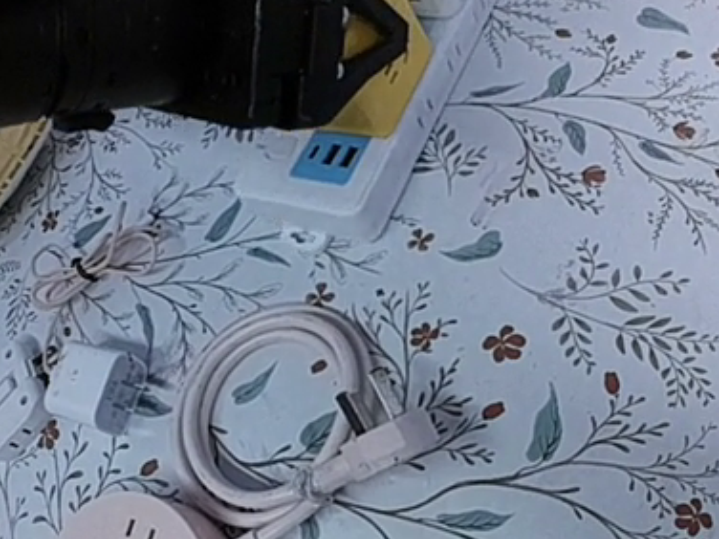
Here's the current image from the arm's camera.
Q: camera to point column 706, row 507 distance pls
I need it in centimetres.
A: Roughly 20.5 centimetres.
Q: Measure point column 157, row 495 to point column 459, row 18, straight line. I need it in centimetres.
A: Roughly 28.3 centimetres.
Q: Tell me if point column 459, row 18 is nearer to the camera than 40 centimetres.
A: Yes.
